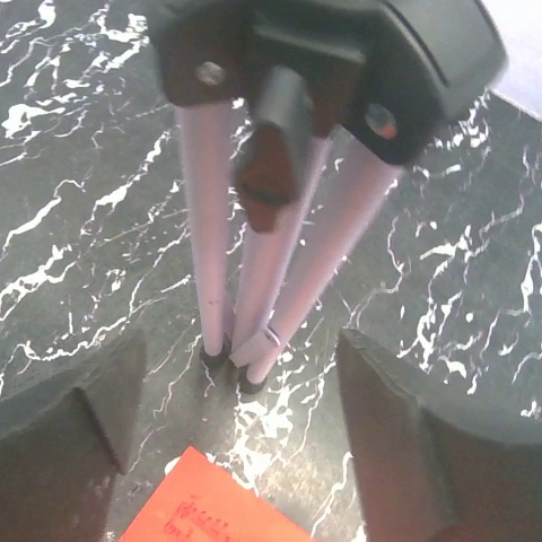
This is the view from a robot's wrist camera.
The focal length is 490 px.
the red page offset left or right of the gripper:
left by 2.9 cm
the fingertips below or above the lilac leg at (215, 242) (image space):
below
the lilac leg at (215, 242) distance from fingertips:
6.8 cm
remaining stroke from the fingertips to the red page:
1.2 cm
